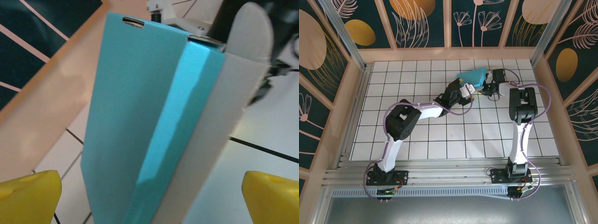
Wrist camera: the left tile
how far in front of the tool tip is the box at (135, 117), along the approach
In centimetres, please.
4.7 cm
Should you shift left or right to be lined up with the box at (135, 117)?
left
